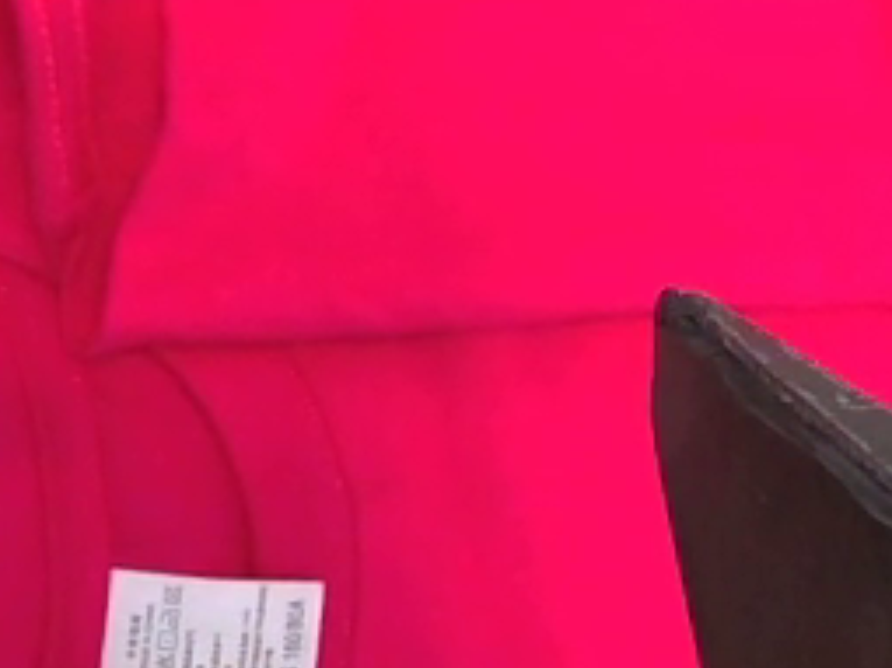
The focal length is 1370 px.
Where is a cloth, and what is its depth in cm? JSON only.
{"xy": [313, 152], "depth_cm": 26.4}
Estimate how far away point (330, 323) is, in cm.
26.5
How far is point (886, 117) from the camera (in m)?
0.316
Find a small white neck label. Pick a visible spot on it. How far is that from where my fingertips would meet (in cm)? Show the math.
Where the fingertips would meet: pixel (286, 315), depth ≈ 14.9 cm
Small white neck label: pixel (194, 641), depth ≈ 26.2 cm
Forward = object depth - fingertip depth = 26.2 - 14.9 = 11.3 cm
Right of the fingertips ≈ -2.2 cm
Down from the fingertips ≈ 7.6 cm
Distance = sqrt(forward^2 + right^2 + down^2) = sqrt(11.3^2 + (-2.2)^2 + 7.6^2) = 13.8 cm
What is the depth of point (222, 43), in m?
0.258
